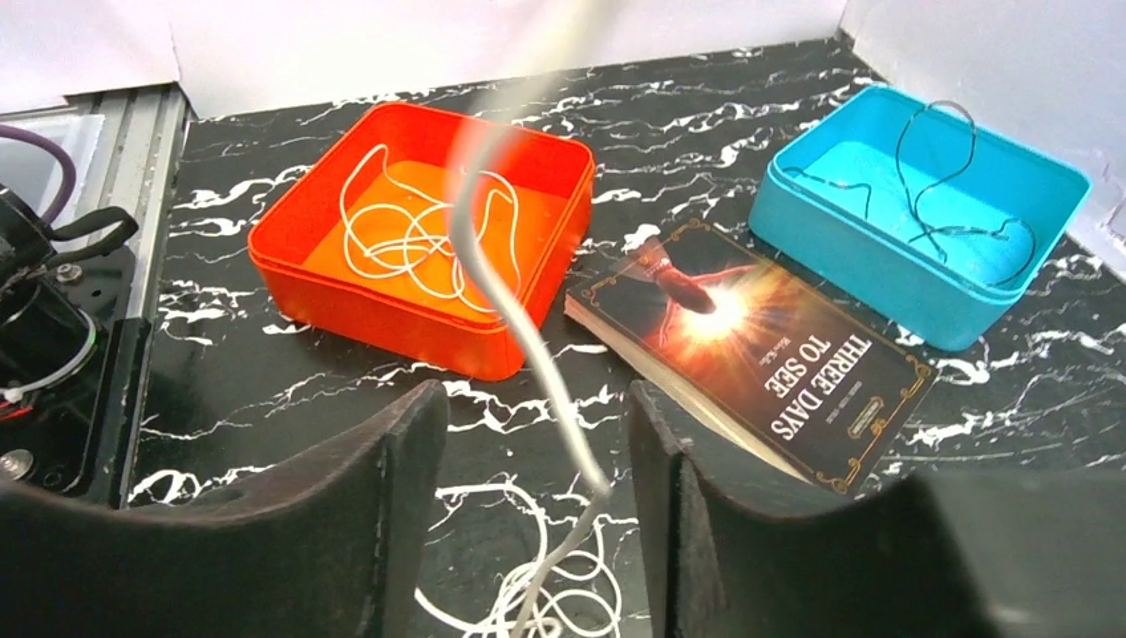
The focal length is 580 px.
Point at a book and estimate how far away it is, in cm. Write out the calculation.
Location: (772, 364)
Edges: (619, 263), (888, 442)
Size in pixels = sqrt((888 - 619)^2 + (442 - 263)^2) = 323 px
Actual size ≈ 20.5 cm
Depth = focal length * actual size / size in pixels = 580 * 20.5 / 323 = 36.8 cm
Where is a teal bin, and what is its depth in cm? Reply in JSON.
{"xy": [830, 213], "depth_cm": 40.0}
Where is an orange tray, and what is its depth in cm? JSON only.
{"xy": [381, 311], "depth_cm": 34.7}
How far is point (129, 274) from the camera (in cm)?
41.2
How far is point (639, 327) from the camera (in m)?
0.375
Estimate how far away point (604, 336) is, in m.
0.382
